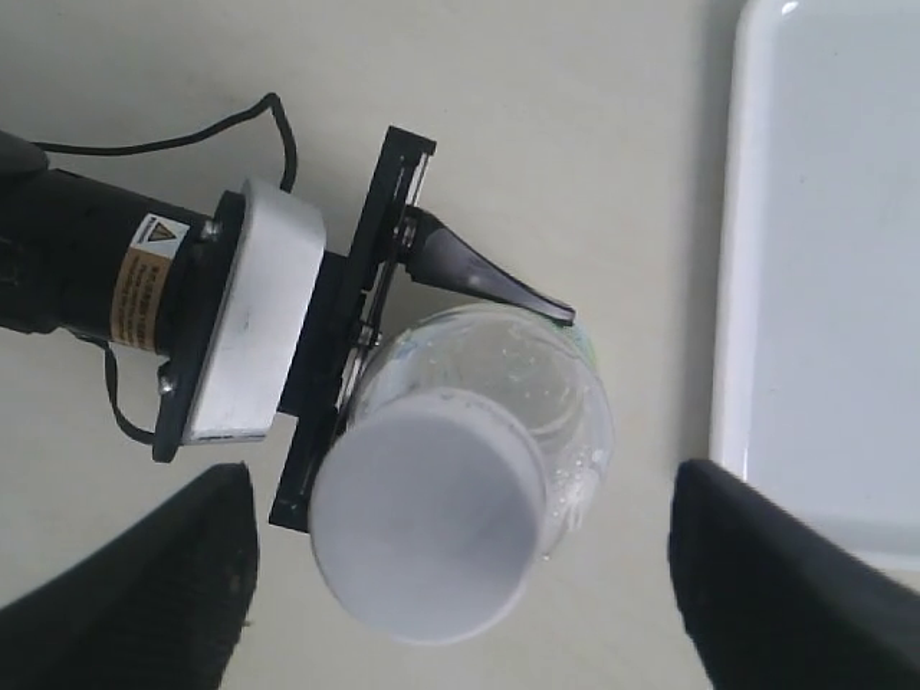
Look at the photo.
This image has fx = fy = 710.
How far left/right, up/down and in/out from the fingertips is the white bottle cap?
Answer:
Left: 0.006 meters; up: 0.007 meters; back: 0.004 meters
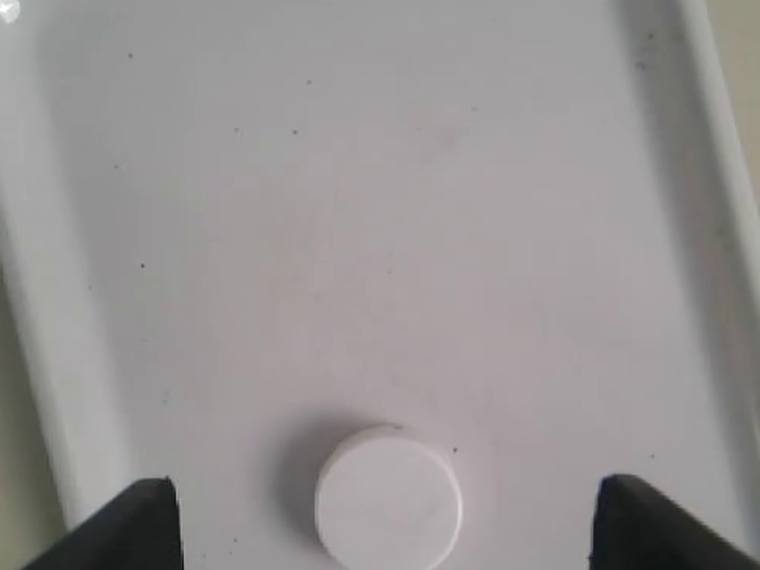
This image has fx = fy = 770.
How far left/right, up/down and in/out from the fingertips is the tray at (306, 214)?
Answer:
Left: 0.021 meters; up: 0.027 meters; forward: 0.110 meters
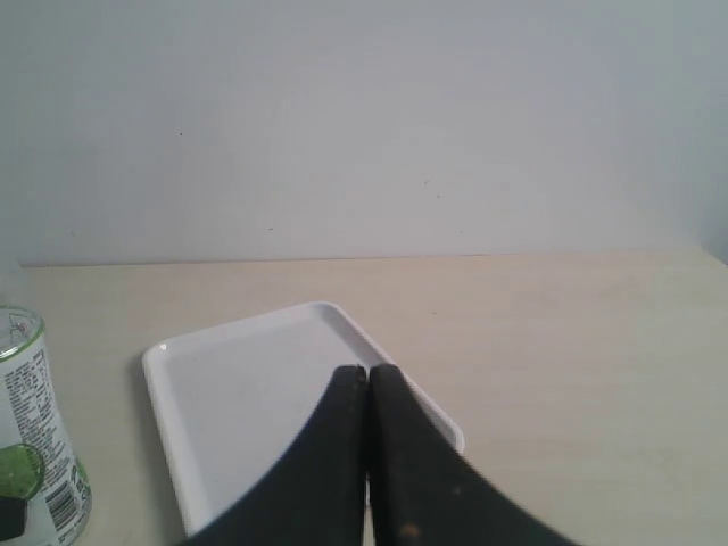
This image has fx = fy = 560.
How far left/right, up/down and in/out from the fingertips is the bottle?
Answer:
Left: 0.171 meters; down: 0.149 meters; forward: 0.142 meters
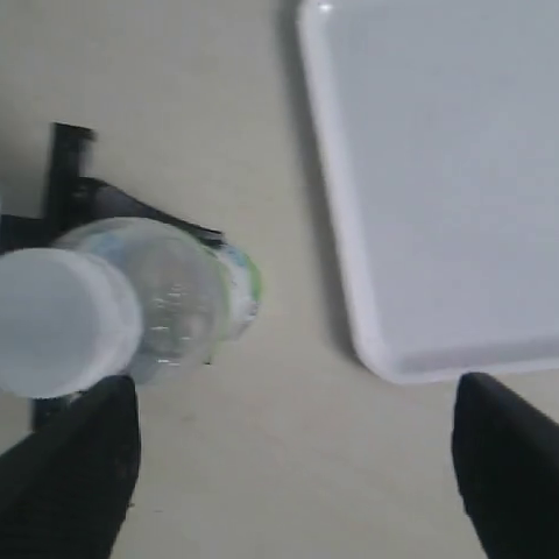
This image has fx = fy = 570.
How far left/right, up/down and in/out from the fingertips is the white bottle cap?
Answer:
Left: 0.061 meters; up: 0.009 meters; forward: 0.031 meters
